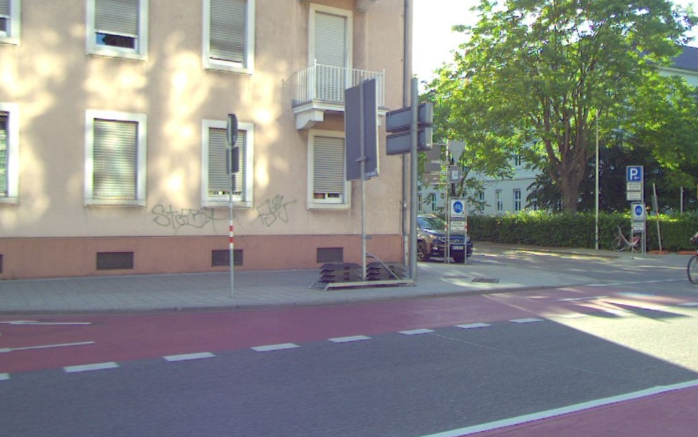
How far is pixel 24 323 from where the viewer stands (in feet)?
27.4

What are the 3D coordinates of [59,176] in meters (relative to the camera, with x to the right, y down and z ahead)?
(-6.62, -0.93, 14.37)

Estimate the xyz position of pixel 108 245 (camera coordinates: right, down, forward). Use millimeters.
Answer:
(-5720, 622, 15007)

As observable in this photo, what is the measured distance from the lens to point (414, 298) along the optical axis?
1103 cm

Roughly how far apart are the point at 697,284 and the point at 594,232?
17195mm

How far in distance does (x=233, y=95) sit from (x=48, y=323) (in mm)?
9278

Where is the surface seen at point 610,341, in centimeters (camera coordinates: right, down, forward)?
(292, 132, 727)

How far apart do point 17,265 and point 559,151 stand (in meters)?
26.7

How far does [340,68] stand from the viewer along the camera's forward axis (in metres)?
18.3

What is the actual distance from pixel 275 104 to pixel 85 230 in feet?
18.9

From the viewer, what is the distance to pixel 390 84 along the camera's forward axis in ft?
62.6

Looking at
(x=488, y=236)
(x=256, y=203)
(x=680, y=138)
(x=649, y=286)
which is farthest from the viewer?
(x=488, y=236)

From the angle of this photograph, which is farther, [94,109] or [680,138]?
[680,138]

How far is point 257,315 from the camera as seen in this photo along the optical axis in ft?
29.8

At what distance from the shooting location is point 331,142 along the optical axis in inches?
719

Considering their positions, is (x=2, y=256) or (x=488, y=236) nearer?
(x=2, y=256)

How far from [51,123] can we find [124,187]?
2128 mm

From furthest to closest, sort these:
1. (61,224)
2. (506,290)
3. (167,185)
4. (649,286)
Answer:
(167,185) → (61,224) → (649,286) → (506,290)

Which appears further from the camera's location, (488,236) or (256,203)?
(488,236)

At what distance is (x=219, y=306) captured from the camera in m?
10.2

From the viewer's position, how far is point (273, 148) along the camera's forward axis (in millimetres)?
17180

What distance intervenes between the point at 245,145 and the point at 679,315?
434 inches

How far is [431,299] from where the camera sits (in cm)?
1099
